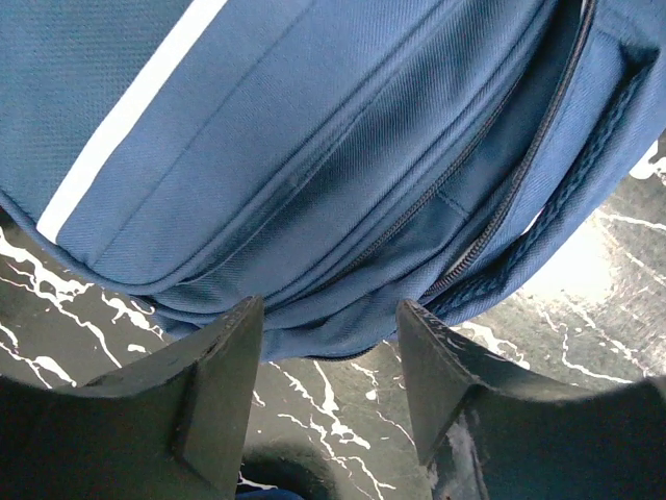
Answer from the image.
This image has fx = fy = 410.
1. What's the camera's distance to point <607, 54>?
12.7 cm.
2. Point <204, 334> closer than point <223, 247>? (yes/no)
Yes.
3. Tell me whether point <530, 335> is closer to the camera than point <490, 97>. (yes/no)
No.
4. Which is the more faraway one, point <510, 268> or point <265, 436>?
Point <265, 436>.
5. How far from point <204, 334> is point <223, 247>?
5.6 cm.
